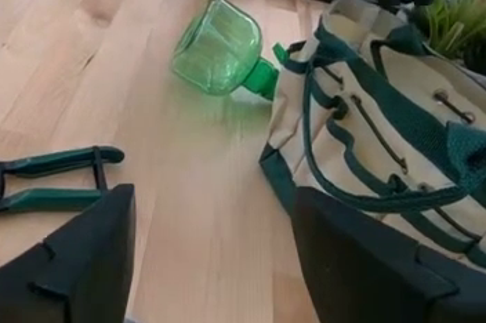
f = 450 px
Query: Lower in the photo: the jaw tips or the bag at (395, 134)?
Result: the jaw tips
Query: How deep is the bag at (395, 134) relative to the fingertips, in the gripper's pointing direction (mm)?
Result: 128
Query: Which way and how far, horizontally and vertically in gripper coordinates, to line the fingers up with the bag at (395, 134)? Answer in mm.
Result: right: 106, down: 29
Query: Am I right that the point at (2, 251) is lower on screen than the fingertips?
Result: yes
